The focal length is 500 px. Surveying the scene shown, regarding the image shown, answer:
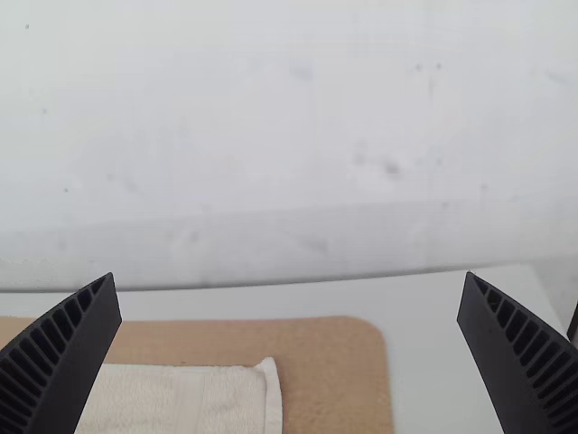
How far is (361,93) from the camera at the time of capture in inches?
26.48

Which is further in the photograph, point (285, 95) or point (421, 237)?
point (421, 237)

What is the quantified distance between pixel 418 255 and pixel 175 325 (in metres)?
0.484

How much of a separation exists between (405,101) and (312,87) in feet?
0.439

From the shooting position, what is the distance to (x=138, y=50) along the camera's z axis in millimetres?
639

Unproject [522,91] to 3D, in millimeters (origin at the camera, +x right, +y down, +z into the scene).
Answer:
(342, -206, 654)

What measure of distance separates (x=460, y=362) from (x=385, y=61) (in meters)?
0.426

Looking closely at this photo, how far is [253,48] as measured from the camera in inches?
25.18

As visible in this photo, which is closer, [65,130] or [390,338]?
[390,338]

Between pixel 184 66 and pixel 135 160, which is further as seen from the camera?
pixel 135 160

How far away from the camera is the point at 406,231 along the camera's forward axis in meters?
0.794

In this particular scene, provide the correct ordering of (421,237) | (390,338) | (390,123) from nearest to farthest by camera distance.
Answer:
(390,338), (390,123), (421,237)

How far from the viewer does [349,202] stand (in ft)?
2.524

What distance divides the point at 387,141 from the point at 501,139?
0.602 feet

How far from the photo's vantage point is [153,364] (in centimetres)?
42.1

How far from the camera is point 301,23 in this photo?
0.618m

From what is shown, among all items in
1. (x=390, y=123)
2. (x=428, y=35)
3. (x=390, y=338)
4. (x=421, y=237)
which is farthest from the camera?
(x=421, y=237)

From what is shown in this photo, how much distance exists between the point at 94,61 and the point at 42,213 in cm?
31.2

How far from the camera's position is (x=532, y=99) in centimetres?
66.0

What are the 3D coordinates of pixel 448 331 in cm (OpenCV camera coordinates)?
(13.9, 9.4, 42.8)

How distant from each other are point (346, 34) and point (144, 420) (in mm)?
530

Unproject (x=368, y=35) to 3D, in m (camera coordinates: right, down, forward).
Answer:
(0.099, -0.261, 0.625)

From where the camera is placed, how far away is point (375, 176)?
743mm
